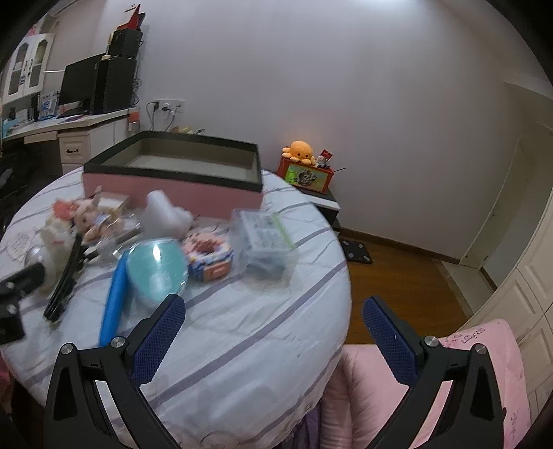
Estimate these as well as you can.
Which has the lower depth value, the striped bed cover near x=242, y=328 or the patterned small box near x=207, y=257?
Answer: the striped bed cover
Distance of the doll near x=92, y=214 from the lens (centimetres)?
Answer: about 18.4 cm
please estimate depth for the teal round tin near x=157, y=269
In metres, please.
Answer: about 0.161 m
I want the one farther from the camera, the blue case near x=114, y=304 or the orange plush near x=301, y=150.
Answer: the orange plush
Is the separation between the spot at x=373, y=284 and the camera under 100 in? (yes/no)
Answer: yes
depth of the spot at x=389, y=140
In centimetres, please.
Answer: about 129.5 cm
